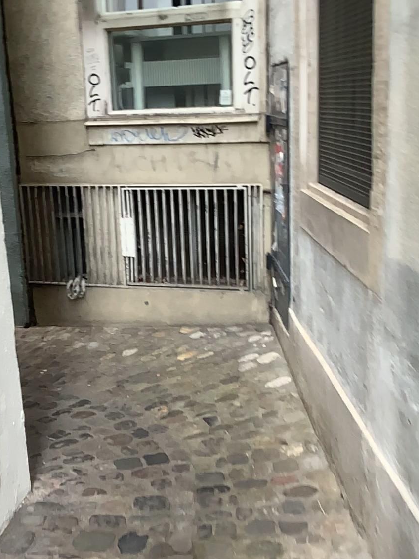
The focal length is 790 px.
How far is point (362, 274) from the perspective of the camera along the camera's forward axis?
92.5 inches

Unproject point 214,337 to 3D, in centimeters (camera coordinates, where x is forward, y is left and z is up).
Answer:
(436, -3, -32)

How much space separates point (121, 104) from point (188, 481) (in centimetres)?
268

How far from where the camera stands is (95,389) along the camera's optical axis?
378 centimetres

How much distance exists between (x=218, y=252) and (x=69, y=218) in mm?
953

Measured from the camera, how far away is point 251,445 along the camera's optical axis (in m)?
3.10

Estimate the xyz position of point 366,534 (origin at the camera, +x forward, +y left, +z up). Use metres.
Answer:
(2.36, -0.47, -0.76)

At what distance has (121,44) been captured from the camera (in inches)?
185

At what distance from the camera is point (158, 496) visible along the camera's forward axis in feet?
9.01

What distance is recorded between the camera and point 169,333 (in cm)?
448

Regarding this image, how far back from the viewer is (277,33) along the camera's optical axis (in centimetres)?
399

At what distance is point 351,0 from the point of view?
270 centimetres

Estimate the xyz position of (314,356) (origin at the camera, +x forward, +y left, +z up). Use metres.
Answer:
(3.11, -0.41, -0.30)

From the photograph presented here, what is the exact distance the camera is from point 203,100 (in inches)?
187

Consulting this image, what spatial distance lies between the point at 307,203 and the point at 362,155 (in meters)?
0.63
